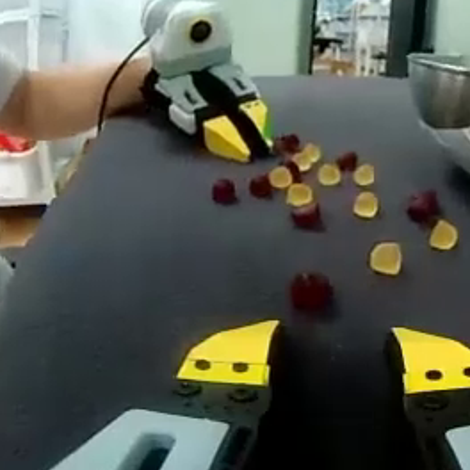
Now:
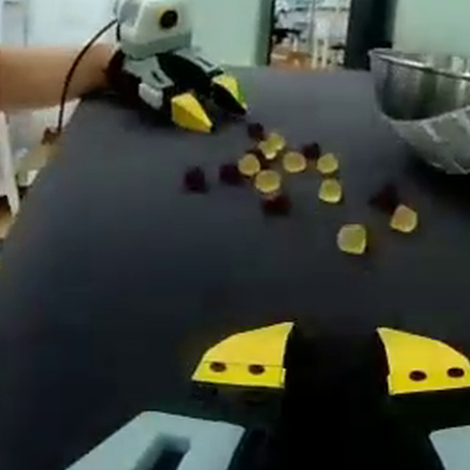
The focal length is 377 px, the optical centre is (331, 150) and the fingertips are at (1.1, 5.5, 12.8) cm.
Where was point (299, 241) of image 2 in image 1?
[330, 257]
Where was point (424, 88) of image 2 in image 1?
[466, 93]
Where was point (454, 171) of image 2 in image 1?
out of view
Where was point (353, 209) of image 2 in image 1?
[389, 224]
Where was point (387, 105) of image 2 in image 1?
[427, 113]
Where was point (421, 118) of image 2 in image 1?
[463, 126]
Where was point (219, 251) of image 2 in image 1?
[243, 270]
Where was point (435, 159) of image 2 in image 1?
out of view
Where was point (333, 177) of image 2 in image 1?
[370, 190]
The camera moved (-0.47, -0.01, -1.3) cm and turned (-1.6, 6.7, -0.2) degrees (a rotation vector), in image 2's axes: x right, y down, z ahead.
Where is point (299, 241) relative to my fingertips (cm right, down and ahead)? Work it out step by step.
Match in image 1: (330, 257)
Lens distortion: small
Without the rotation = (330, 257) rotated by (1.6, -6.7, 0.2) degrees = (286, 246)
Parallax in x = 286 − 299 = -13 px
Pixels from centre = 286 − 331 = -45 px
Depth = (focal length × move right − pixels from centre × move ahead) ÷ parallax = (377 × (-0.47) − (-45) × (-1.3)) ÷ (-13) = (-177.19 − 58.5) ÷ (-13) = -235.69 ÷ (-13) = 18.1 cm
Right of the camera = (x − centre x) × depth ÷ focal length = (299 − 331) × 18.1 ÷ 377 = -1.5 cm
Down from the camera = (y − centre y) × depth ÷ focal length = (241 − 150) × 18.1 ÷ 377 = 4.4 cm
From the fingertips = (right, down, depth) − fingertips = (-1.5, 4.4, 18.1) − (1.1, 5.5, 12.8) = (-2.6, -1.1, 5.3) cm
Between the fingers? no
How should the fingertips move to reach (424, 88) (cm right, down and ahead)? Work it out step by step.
Match in image 1: (466, 93)
Lens distortion: small
Without the rotation = (466, 93) rotated by (1.6, -6.7, 0.2) degrees = (419, 85)
Parallax in x = 419 − 424 = -5 px, too small to triangulate
Estimated depth ≈ 23.6 cm
Right of the camera ≈ 6.0 cm
Down from the camera ≈ -4.1 cm
From the fingertips = (right, down, depth) − fingertips = (6.0, -4.1, 23.6) − (1.1, 5.5, 12.8) = (4.9, -9.6, 10.8) cm
Between the fingers? no
